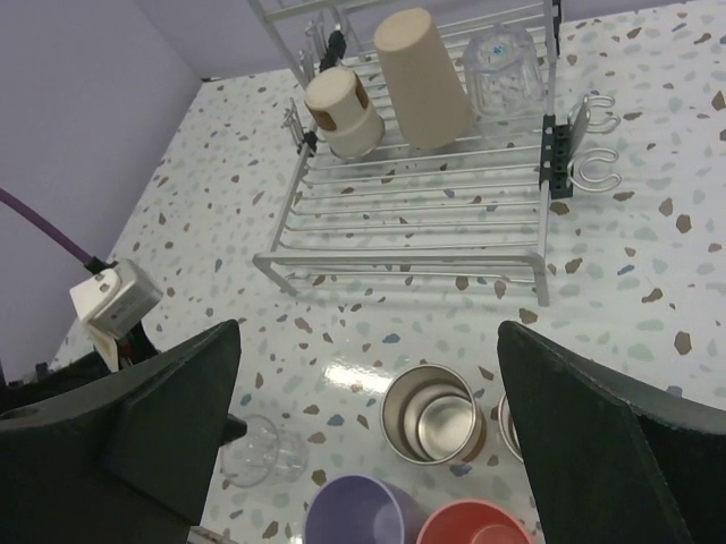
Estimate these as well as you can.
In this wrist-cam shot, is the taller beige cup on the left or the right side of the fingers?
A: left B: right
B: right
